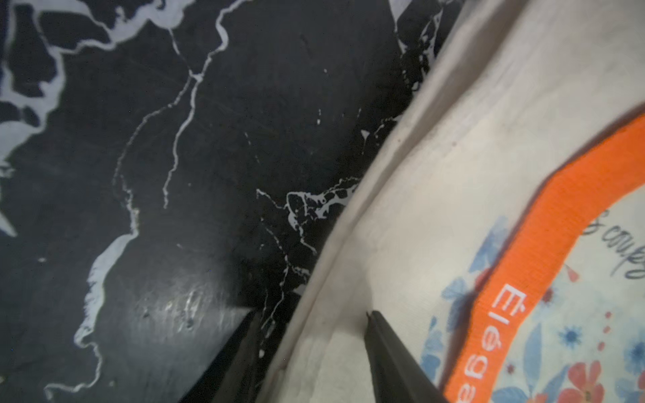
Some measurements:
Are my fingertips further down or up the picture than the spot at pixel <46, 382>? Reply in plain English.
In the picture, the fingertips appear further up.
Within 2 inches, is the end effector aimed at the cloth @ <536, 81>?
no
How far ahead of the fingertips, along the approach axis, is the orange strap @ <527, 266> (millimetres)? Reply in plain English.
Only counting the approach direction, the orange strap @ <527, 266> is forward of the fingertip plane by 22 millimetres.
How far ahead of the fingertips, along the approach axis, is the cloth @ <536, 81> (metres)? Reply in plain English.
Looking down the gripper's axis, the fingertips are behind the cloth @ <536, 81> by 0.030 metres.
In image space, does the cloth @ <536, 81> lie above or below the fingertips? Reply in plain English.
In the photo, the cloth @ <536, 81> is above the fingertips.
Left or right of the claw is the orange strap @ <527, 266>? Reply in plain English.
Horizontally, the orange strap @ <527, 266> is offset from the gripper to the right.
